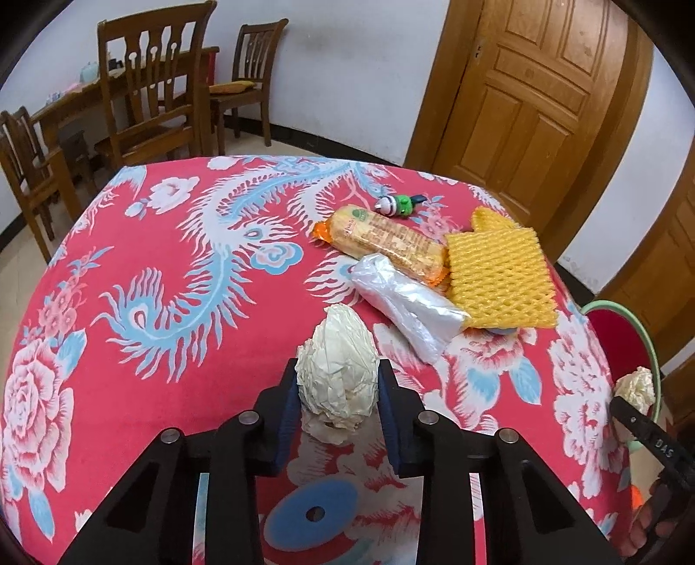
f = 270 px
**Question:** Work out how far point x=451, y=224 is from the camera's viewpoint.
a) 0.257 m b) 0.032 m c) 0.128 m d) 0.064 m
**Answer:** a

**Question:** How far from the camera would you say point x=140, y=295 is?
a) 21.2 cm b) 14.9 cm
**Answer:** b

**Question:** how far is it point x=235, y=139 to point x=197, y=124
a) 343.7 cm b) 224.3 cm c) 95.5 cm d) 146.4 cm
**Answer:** c

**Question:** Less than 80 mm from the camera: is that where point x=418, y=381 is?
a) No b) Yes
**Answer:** a

